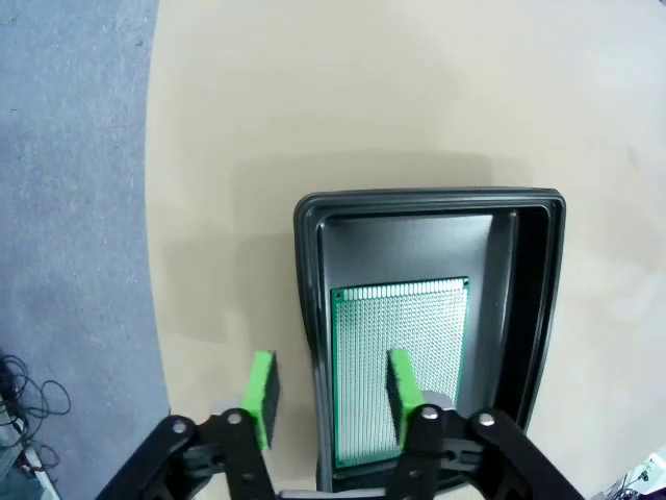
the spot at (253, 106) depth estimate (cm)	15.9
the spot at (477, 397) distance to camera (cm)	22.1
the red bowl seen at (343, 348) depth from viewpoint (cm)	Red bowl not visible.
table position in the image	(312, 103)
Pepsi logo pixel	Not in this picture.
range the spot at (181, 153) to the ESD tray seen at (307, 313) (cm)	9.1
